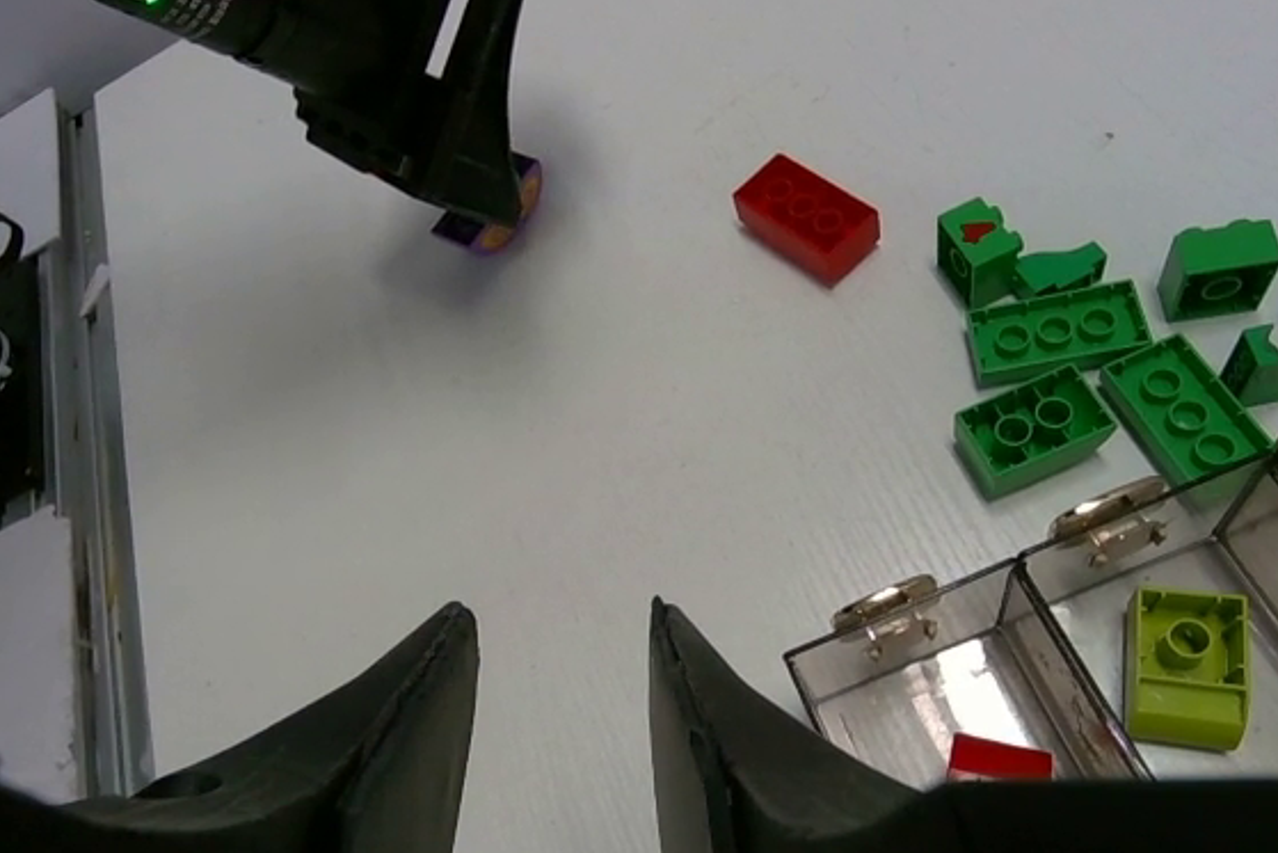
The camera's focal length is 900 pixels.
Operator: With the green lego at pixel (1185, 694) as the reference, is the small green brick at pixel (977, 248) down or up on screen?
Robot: up
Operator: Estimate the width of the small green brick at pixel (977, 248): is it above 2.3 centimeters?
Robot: yes
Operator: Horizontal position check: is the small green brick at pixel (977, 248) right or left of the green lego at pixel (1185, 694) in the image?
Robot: left
